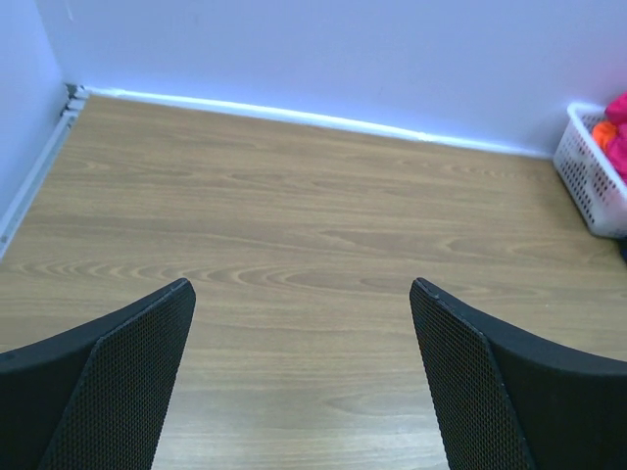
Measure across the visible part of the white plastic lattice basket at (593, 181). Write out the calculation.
Real size: about 23.8 cm
Edge pixels: (570, 105), (607, 236)
Size in the image = sqrt((607 - 570)^2 + (236 - 105)^2) = 136 px
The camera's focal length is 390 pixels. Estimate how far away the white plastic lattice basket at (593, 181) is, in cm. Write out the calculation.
Distance from the camera = focal length * real size / size in the image = 390 * 23.8 / 136 = 68.2 cm
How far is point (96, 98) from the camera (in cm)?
59.7
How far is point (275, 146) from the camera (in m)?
0.61
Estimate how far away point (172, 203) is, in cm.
50.4
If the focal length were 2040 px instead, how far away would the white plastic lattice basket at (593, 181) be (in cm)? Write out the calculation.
Distance from the camera = focal length * real size / size in the image = 2040 * 23.8 / 136 = 357.0 cm
